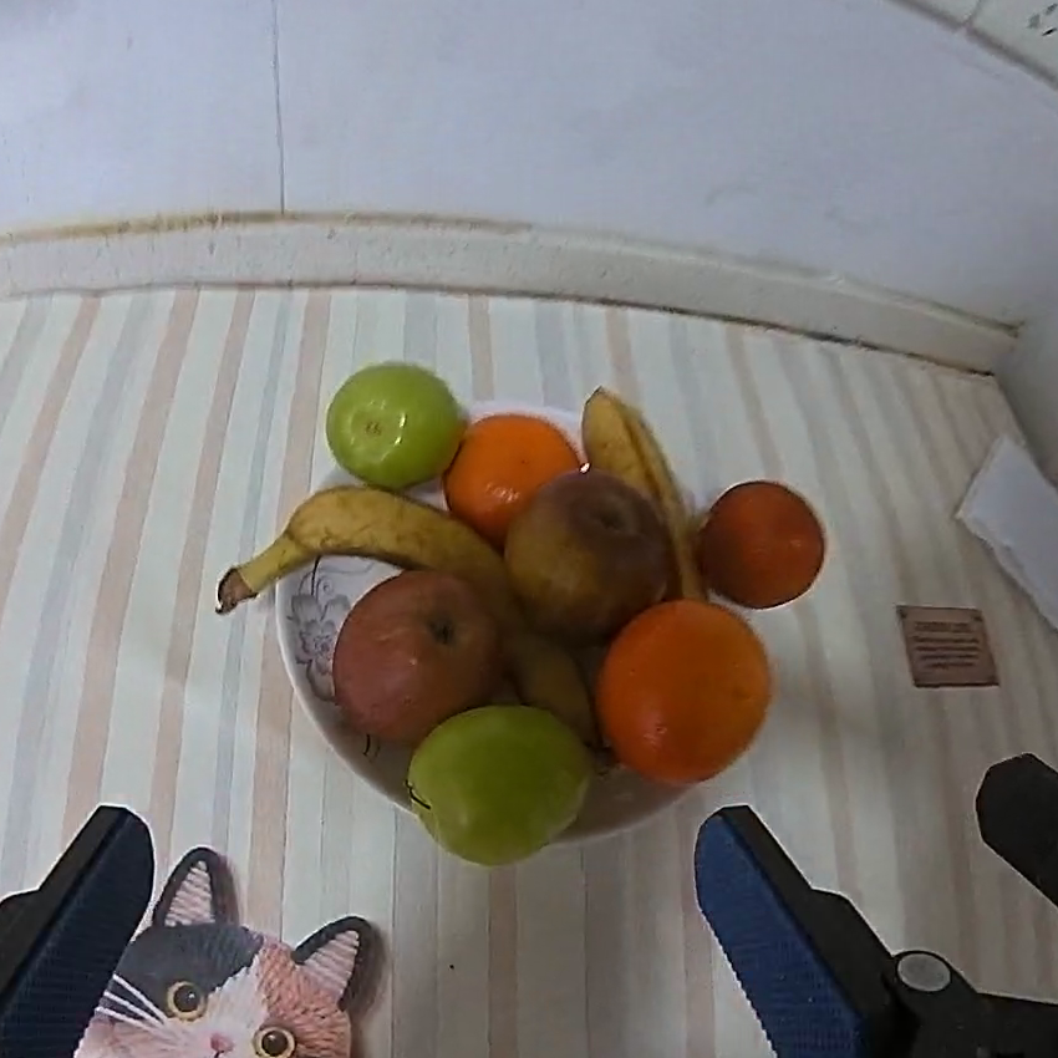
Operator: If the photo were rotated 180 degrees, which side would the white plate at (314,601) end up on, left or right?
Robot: right
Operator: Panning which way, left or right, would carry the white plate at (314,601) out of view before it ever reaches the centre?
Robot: right
